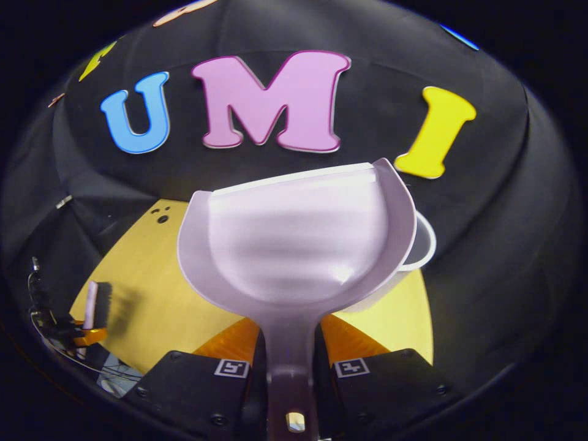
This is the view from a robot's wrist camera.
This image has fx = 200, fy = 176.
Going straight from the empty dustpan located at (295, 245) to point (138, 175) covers 0.811 metres.
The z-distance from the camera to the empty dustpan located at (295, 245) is 0.170 metres.
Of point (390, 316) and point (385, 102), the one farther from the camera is point (390, 316).
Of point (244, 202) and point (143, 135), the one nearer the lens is point (244, 202).
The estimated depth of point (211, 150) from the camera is 0.500 metres.
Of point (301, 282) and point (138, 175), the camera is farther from point (138, 175).
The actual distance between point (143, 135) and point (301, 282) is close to 0.670 metres.
